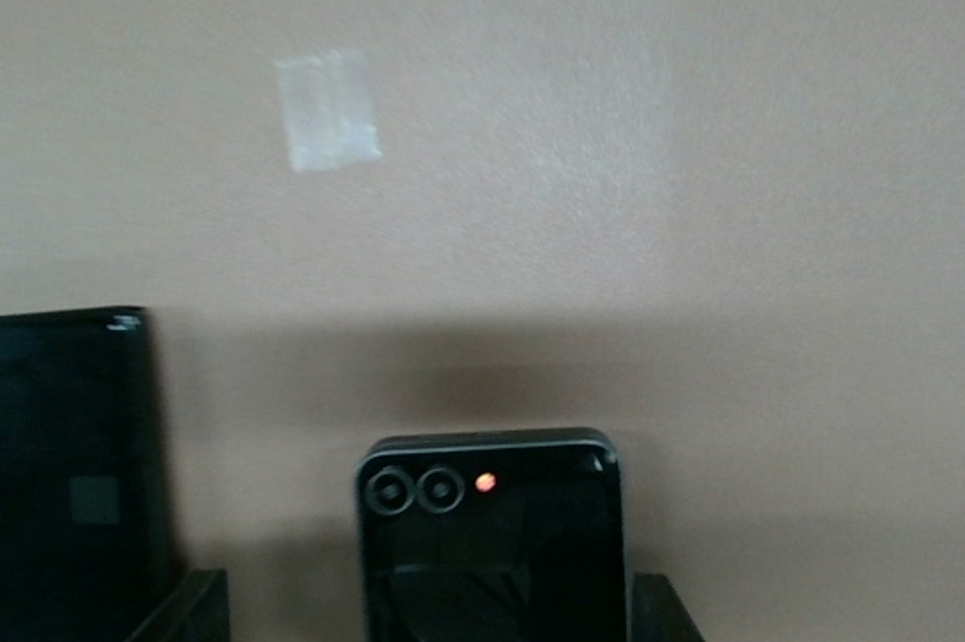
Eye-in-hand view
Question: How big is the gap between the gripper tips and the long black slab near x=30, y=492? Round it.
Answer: Roughly 0.11m.

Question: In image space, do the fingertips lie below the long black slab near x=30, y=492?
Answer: Yes.

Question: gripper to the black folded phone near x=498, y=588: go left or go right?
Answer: The black folded phone near x=498, y=588? right.

